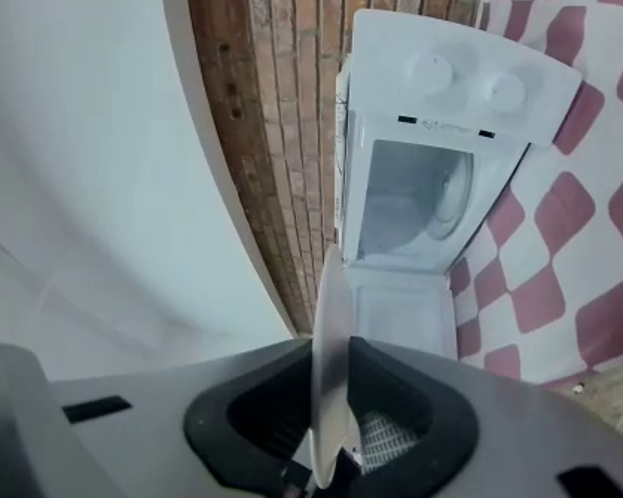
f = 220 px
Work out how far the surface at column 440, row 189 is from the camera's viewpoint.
Around 43.5 cm.

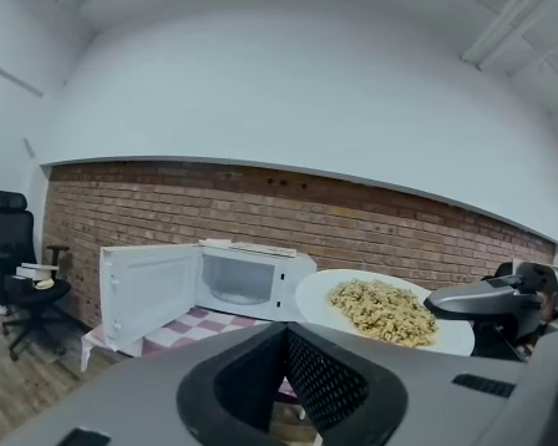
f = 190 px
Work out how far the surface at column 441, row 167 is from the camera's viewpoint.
Around 85.6 cm.

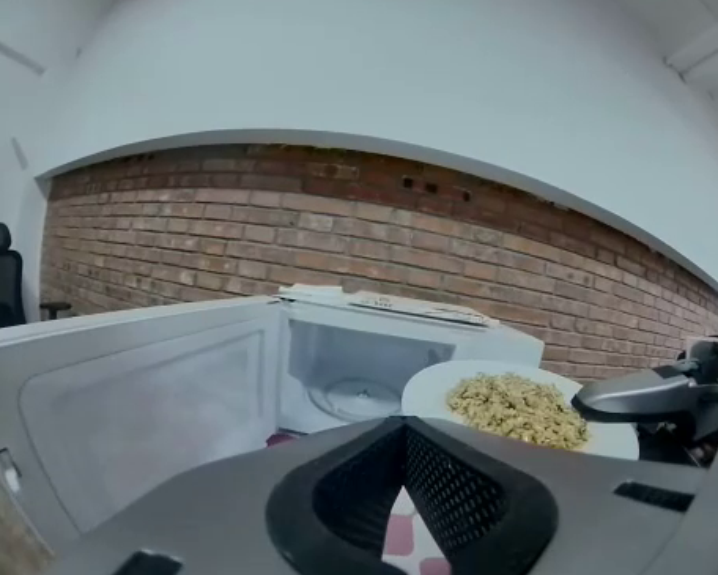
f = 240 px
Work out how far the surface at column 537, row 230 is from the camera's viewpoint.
Around 66.6 cm.

